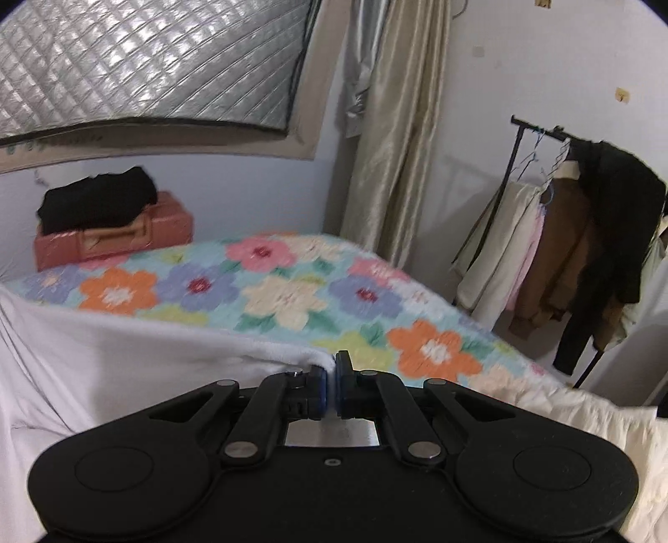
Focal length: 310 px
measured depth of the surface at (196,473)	4.7 centimetres
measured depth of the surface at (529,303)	75.8 centimetres
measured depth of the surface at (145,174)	68.5 centimetres
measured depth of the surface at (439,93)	100.4 centimetres
